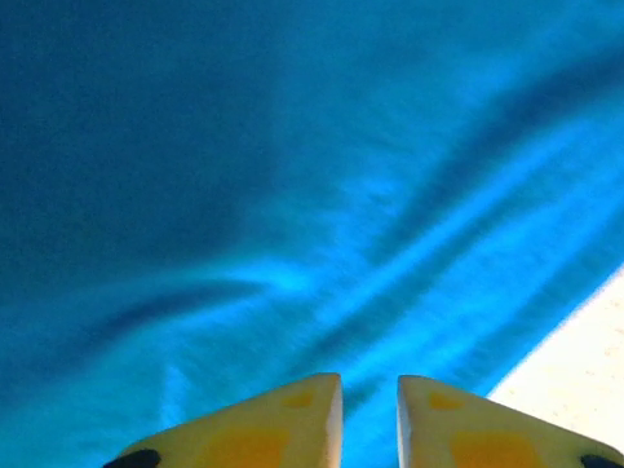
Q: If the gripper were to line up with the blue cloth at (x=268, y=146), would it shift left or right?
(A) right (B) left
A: B
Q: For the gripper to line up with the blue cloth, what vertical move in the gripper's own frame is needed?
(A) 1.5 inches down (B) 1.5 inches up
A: B
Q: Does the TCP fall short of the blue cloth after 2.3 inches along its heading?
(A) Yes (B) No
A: B
